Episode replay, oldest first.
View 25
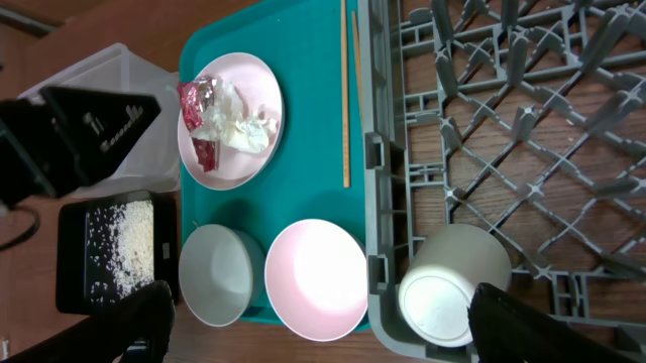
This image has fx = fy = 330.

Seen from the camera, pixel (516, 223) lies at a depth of 11 inches.
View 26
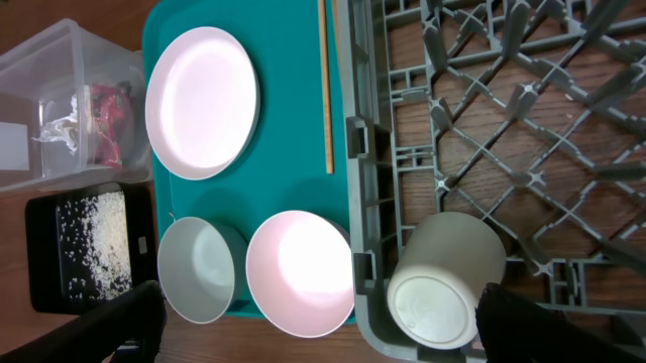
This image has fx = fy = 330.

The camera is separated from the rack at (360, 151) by 9 inches.
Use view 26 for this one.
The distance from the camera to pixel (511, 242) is 10 inches.
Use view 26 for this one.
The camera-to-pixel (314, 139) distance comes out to 14 inches.
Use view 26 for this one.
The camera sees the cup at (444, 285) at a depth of 7 inches.
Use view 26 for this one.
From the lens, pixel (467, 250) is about 8 inches away.
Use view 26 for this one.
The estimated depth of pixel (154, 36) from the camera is 18 inches.
